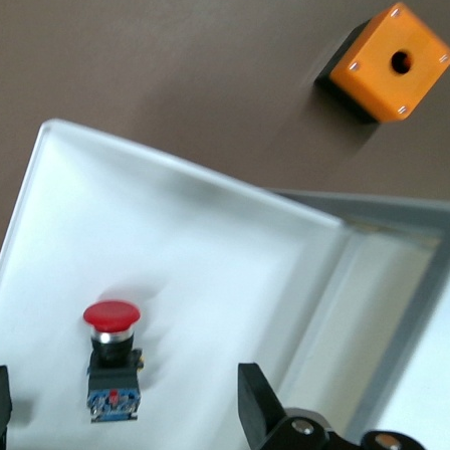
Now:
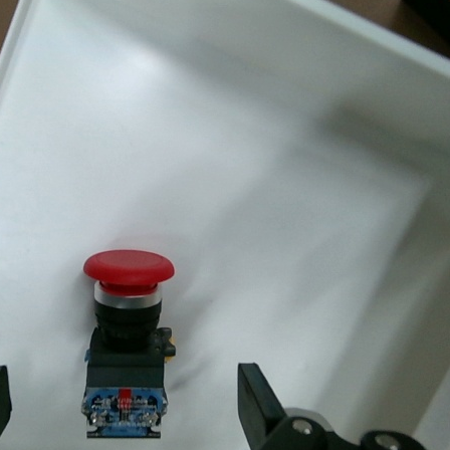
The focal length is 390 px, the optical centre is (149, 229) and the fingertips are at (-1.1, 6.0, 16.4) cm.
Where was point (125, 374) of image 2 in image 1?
[113, 381]
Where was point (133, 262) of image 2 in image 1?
[114, 312]
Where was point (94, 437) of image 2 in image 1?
[95, 422]
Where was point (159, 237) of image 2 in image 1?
[132, 290]
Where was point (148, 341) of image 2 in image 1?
[126, 359]
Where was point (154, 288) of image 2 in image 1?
[128, 327]
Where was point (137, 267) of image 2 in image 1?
[116, 315]
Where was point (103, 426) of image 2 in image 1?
[101, 414]
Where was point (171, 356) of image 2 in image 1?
[141, 368]
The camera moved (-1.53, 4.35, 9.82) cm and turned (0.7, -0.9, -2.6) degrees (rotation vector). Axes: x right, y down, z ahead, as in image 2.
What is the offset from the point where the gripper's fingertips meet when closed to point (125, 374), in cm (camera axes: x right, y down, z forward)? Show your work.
Match in image 1: (113, 381)
Lens distortion: small
With the camera's turn undone = (113, 381) rotated by (-0.7, 0.9, 2.6) degrees = (112, 385)
Shift in x = 112 − 125 = -13 px
Pixels from centre = 112 − 149 = -37 px
Depth = (focal length × move right − pixels from centre × move ahead) ÷ shift = (390 × (-1.53) − (-37) × 9.82) ÷ (-13) = (-596.7 − (-363.34)) ÷ (-13) = -233.36 ÷ (-13) = 18.0 cm
Right of the camera = (x − centre x) × depth ÷ focal length = (125 − 149) × 18.0 ÷ 390 = -1.1 cm
Down from the camera = (y − centre y) × depth ÷ focal length = (374 − 229) × 18.0 ÷ 390 = 6.7 cm
From the fingertips = (right, down, depth) − fingertips = (-1.1, 6.7, 18.0) − (-1.1, 6.0, 16.4) = (0.0, 0.7, 1.6) cm
Between the fingers? no
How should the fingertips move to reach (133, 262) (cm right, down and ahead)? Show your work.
Match in image 1: (114, 312)
Lens distortion: small
With the camera's turn undone = (114, 312) rotated by (-0.7, 0.9, 2.6) degrees = (116, 315)
Shift in y = 315 − 262 = 53 px
Pixels from centre = 315 − 229 = 86 px
Depth = (focal length × move down − pixels from centre × move ahead) ÷ shift = (390 × 4.35 − 86 × 9.82) ÷ 53 = (1696.5 − 844.52) ÷ 53 = 851.98 ÷ 53 = 16.1 cm
Right of the camera = (x − centre x) × depth ÷ focal length = (133 − 149) × 16.1 ÷ 390 = -0.7 cm
Down from the camera = (y − centre y) × depth ÷ focal length = (262 − 229) × 16.1 ÷ 390 = 1.4 cm
From the fingertips = (right, down, depth) − fingertips = (-0.7, 1.4, 16.1) − (-1.1, 6.0, 16.4) = (0.4, -4.6, -0.3) cm
Between the fingers? no
